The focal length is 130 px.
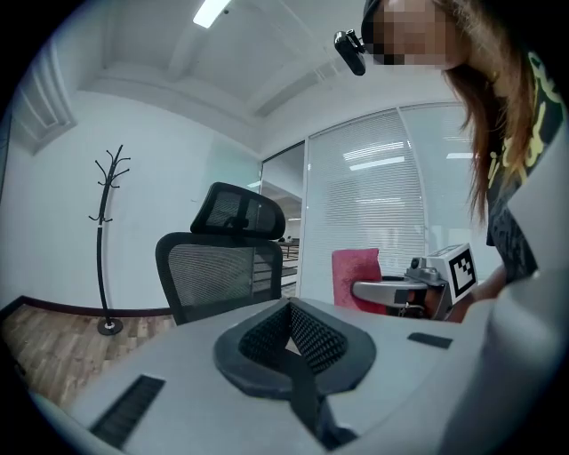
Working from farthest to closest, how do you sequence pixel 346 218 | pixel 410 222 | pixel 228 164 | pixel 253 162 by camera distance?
pixel 253 162 > pixel 228 164 > pixel 346 218 > pixel 410 222

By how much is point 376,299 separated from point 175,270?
484 millimetres

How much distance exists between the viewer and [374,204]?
39.75 inches

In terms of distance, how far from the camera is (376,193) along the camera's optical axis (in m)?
1.006

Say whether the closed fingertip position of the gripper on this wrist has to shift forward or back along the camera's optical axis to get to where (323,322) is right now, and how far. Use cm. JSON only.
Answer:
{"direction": "back", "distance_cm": 4.3}

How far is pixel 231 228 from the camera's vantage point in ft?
1.509

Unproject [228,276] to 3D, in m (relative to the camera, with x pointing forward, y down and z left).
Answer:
(0.461, 0.175, 0.211)

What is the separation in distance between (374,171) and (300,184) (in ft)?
3.032

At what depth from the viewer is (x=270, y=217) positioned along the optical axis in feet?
1.772

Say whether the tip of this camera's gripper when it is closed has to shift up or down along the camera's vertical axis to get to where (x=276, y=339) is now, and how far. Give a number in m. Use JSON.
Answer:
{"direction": "down", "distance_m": 0.022}

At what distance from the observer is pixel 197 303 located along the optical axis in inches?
13.64

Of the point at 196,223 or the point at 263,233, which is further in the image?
the point at 263,233

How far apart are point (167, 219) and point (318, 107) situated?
2377 millimetres

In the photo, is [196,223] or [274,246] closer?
[196,223]

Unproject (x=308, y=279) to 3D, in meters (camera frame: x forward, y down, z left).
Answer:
(1.340, 0.521, -0.239)

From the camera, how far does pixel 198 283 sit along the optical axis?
372 mm

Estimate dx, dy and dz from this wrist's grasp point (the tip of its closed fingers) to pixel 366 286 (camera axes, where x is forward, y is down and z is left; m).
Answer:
(0.046, 0.023, -0.100)

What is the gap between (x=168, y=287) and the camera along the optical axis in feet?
0.951

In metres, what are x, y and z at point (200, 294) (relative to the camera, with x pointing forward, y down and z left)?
(0.363, 0.209, 0.274)

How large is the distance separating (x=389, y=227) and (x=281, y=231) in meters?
0.914

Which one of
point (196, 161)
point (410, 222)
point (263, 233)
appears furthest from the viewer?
point (196, 161)

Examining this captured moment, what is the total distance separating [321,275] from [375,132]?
1.530m

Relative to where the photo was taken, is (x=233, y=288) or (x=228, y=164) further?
(x=228, y=164)

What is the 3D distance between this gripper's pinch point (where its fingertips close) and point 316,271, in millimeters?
1281

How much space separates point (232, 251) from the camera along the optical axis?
502mm

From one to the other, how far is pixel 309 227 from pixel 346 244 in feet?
1.389

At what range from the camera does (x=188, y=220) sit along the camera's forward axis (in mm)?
1351
